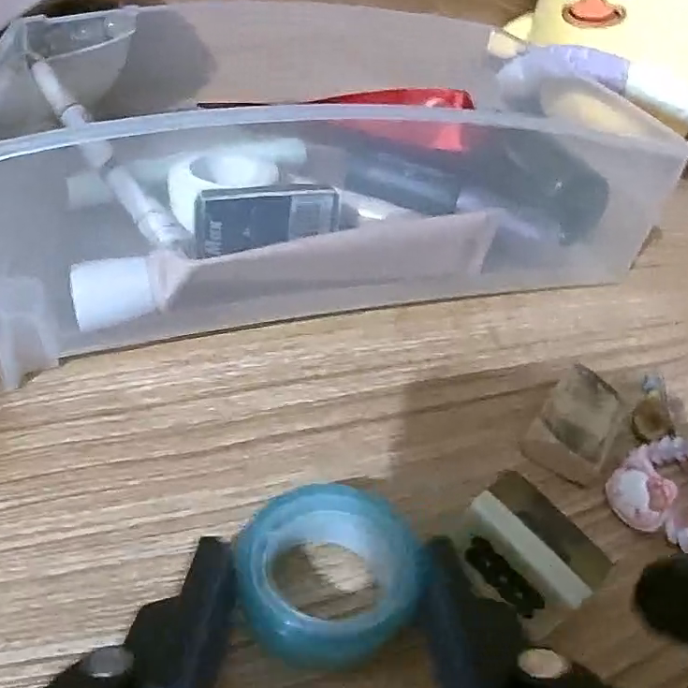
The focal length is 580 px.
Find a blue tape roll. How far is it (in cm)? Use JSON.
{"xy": [340, 516], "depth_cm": 12.4}
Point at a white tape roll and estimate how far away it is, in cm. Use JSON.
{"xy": [211, 169], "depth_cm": 13.2}
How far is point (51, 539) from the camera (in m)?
0.128
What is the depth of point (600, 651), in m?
0.125
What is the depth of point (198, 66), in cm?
24.1
